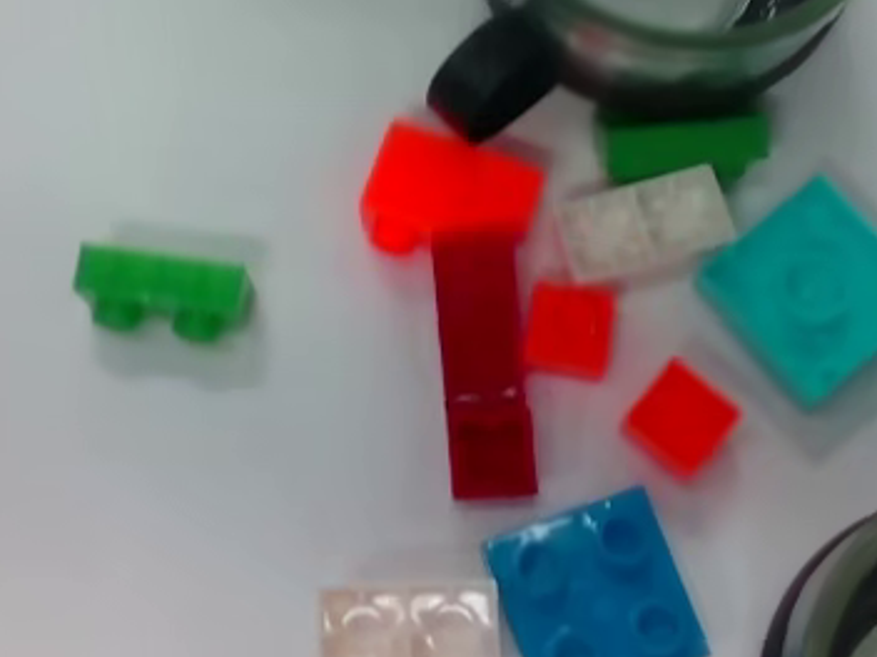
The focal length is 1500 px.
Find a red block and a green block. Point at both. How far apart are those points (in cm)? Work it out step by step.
Red block: at (683, 419), depth ≈ 27.7 cm
Green block: at (130, 284), depth ≈ 28.2 cm
Difference across the image ≈ 10.5 cm
Depth difference = 28.2 - 27.7 = 0.5 cm
Total distance = √(difference across the image² + depth difference²) = √(10.5² + 0.5²) = 10.5 cm
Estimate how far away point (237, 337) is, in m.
0.290
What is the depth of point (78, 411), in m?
0.285
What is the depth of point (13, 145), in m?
0.304
